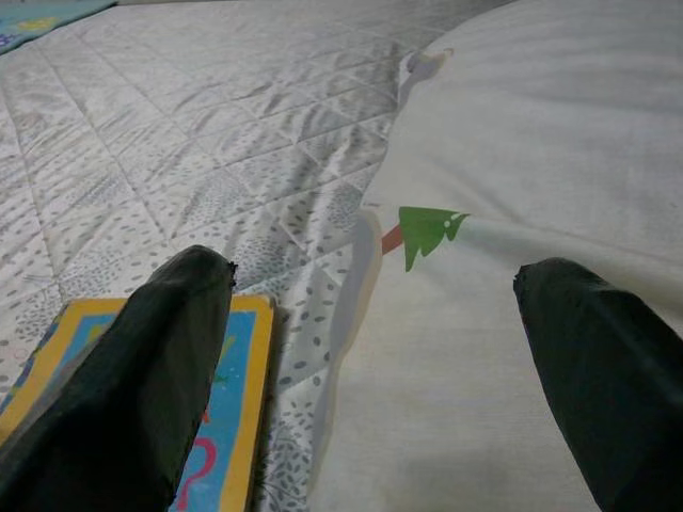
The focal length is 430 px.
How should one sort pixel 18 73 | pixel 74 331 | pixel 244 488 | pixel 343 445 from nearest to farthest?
pixel 343 445 → pixel 244 488 → pixel 74 331 → pixel 18 73

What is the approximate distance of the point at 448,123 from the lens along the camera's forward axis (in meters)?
0.258

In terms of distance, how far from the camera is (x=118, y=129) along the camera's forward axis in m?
0.645

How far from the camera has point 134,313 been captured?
6.9 cm

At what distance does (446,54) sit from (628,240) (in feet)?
0.872

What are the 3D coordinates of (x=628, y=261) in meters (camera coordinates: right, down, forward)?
(0.093, 0.003, 0.141)

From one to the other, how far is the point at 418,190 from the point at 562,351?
15.5 cm

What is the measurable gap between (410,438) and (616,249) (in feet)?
0.314

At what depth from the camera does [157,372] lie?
2.48 inches

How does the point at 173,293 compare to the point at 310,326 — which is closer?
the point at 173,293

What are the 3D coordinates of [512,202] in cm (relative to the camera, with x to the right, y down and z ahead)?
(7.2, -2.1, 18.2)

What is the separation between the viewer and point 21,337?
0.348 meters

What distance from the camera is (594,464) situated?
0.244 ft

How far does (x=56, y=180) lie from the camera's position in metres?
0.539

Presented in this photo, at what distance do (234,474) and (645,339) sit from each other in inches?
9.73

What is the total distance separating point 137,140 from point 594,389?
0.656 meters

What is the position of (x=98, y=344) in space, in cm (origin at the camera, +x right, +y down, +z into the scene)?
(-3.6, 1.3, 6.4)

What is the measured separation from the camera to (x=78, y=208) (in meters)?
0.487

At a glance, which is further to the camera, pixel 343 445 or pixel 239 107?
pixel 239 107

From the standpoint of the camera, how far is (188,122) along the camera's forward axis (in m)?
0.647

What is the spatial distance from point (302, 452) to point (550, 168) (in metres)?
0.212

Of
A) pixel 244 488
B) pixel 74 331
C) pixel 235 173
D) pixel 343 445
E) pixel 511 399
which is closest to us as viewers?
pixel 511 399

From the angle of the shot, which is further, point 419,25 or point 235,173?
point 419,25
